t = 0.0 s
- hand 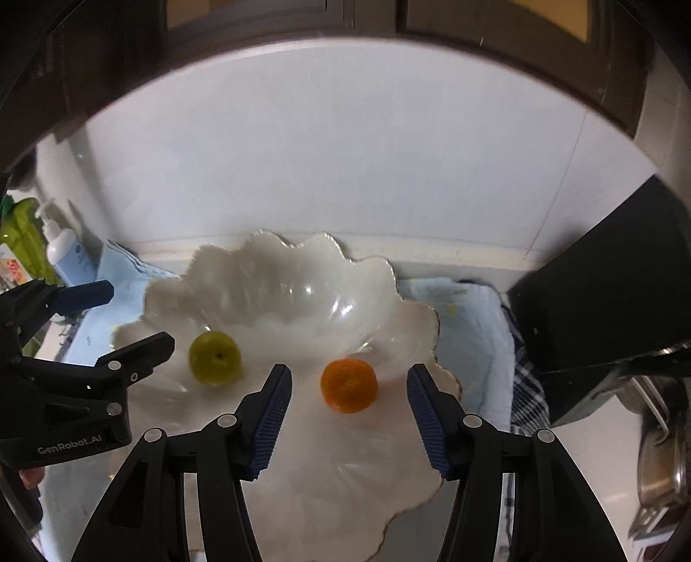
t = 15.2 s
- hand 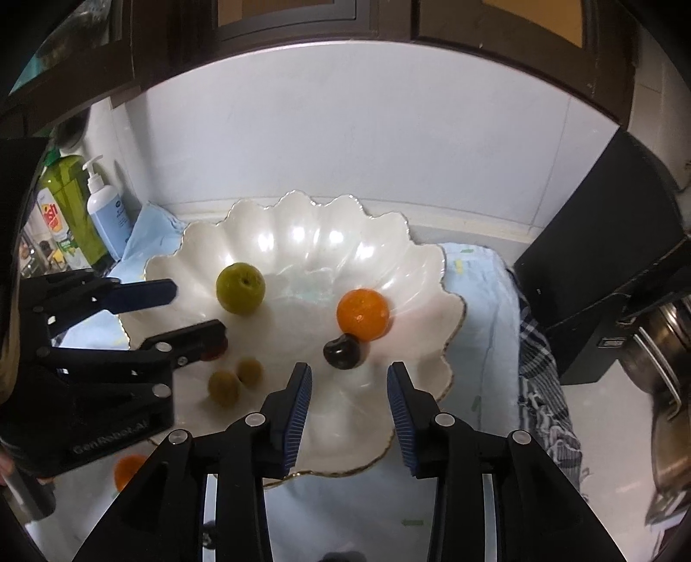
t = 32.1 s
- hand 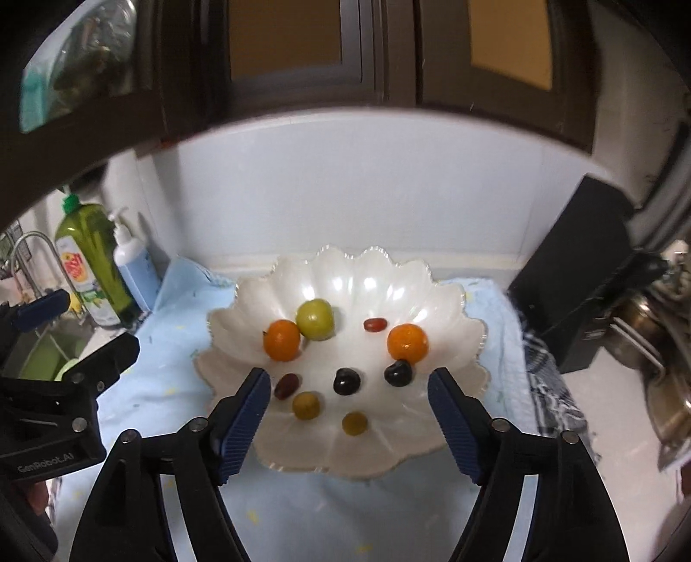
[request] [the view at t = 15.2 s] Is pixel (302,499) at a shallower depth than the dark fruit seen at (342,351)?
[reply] Yes
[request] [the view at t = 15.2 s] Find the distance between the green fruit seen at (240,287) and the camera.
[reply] ~21.9 centimetres
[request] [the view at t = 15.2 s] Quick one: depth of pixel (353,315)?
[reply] ~21.2 centimetres
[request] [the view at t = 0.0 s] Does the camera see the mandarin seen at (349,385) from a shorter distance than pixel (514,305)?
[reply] Yes
